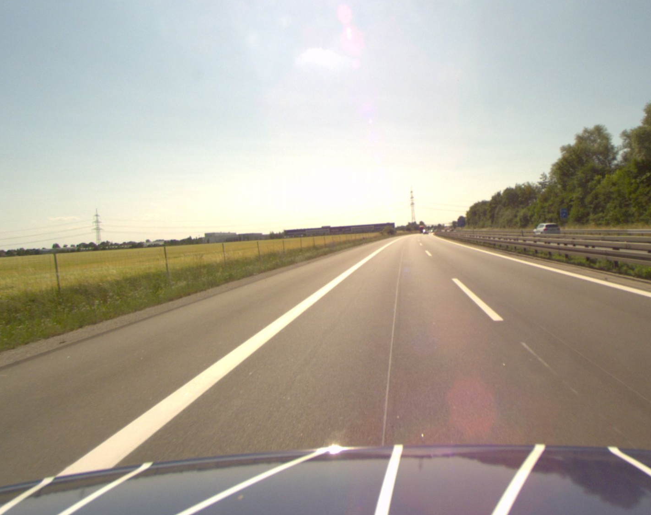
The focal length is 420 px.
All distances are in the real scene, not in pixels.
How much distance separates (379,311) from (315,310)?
142cm

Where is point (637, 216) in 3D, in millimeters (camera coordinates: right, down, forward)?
(33744, -4243, 39890)

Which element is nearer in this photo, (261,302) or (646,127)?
(261,302)

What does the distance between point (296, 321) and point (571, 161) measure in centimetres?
7339

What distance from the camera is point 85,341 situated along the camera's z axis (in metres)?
7.97

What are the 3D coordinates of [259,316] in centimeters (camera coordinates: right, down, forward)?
(-124, 120, 902)

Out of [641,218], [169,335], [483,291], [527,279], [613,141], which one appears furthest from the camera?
[613,141]

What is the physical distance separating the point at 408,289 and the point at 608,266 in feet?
22.4

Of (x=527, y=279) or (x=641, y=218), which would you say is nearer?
(x=527, y=279)

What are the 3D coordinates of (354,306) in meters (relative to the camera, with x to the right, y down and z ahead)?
(0.73, 1.08, 9.38)

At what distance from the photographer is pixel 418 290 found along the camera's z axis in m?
10.9

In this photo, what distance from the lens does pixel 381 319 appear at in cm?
779

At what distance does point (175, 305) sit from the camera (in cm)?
1166

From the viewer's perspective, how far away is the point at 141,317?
10.0m

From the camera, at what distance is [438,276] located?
13658 mm

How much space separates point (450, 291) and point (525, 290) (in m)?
1.91

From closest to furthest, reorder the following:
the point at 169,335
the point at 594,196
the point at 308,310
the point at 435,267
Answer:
the point at 169,335 < the point at 308,310 < the point at 435,267 < the point at 594,196

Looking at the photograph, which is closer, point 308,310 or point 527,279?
point 308,310

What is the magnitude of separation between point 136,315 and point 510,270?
11.4 meters

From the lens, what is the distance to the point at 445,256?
2293 cm

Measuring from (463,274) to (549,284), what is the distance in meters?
3.61

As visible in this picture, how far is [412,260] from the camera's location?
840 inches

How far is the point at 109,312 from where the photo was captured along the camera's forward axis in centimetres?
1242
